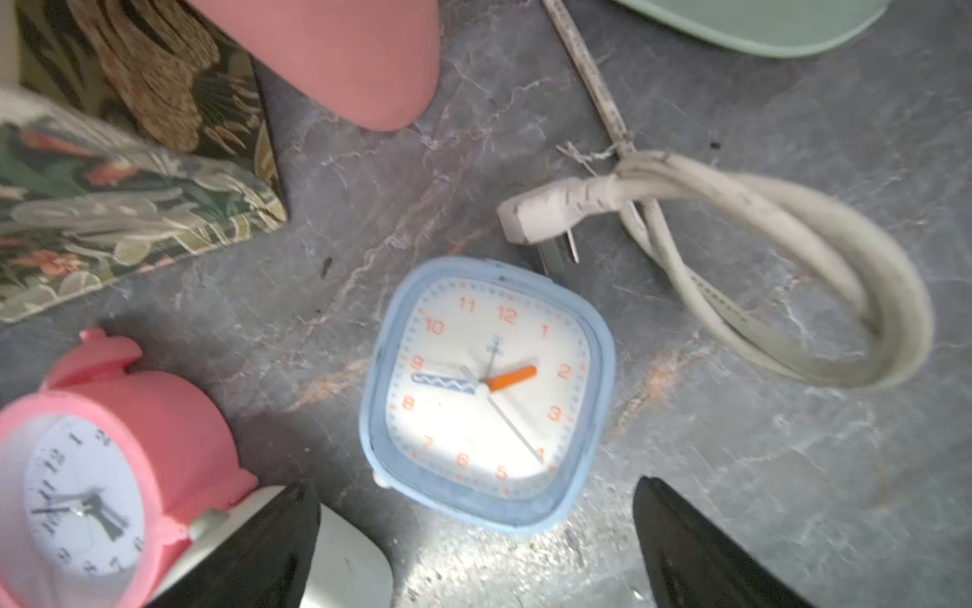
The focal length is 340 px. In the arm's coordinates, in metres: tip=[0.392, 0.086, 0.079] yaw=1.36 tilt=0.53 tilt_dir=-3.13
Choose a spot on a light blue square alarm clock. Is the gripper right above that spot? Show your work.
Light blue square alarm clock: at (489, 394)
Spot straight below the gripper: (491, 443)
Gap right in the image ≈ -0.001 m
Gap up in the image ≈ 0.019 m
Image right, in the arm's axes = (cos(yaw), sin(yaw)) = (cos(1.36), sin(1.36)) = (0.209, 0.978)
Image up, in the arm's axes = (-sin(yaw), cos(yaw)) = (-0.978, 0.209)
Move = gap right × image right + gap up × image up = -0.001 × (0.209, 0.978) + 0.019 × (-0.978, 0.209) = (-0.019, 0.003) m
Target = tip + move = (0.392, 0.086) + (-0.019, 0.003) = (0.373, 0.089) m
Length of the move = √((-0.019)² + 0.003²) = 0.019 m
Lined up (within 0.02 m)? 0.019 < 0.02, so yes
